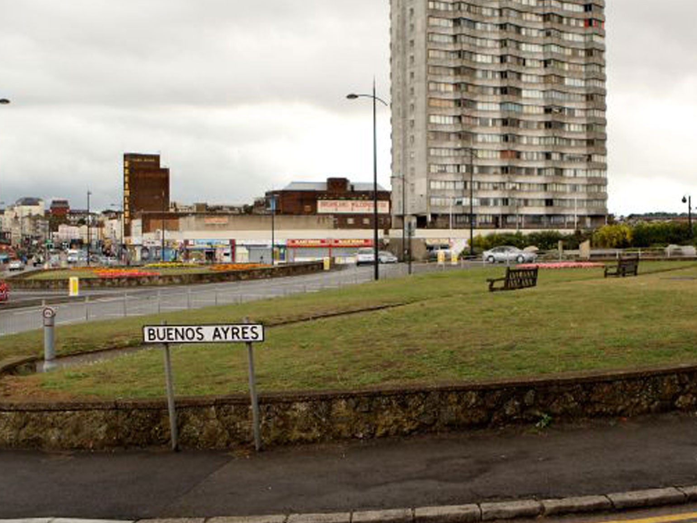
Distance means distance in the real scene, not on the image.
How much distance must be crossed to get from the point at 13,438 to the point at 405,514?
523 centimetres

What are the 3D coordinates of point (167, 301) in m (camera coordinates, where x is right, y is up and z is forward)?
(-7.76, -1.73, 30.74)

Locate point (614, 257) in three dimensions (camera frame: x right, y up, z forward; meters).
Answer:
(19.55, 0.30, 53.30)

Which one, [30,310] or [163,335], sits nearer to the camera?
[163,335]

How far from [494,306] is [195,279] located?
29066 millimetres

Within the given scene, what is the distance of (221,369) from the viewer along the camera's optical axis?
38.1 feet

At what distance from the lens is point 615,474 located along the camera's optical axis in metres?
7.04

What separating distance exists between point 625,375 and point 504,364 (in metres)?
2.02

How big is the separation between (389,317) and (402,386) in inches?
347

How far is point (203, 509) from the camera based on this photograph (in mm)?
6585

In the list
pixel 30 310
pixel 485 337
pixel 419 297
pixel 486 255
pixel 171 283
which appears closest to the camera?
pixel 485 337

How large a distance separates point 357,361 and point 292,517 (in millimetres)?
5327

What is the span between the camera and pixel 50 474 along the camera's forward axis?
7.75m

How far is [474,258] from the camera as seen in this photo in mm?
68772

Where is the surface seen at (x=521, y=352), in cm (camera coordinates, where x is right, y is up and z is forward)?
(274, -144, 1151)

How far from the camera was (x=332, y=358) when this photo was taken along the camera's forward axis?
11.9 metres

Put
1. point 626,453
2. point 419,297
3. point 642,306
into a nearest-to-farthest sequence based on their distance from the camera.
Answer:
point 626,453 < point 642,306 < point 419,297

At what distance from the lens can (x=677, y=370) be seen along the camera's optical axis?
9122 millimetres

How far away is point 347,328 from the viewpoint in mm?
15998

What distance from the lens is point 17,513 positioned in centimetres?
668

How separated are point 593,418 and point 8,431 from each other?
7.14m

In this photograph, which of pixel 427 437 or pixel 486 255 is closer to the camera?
pixel 427 437

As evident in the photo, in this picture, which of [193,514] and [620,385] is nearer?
[193,514]
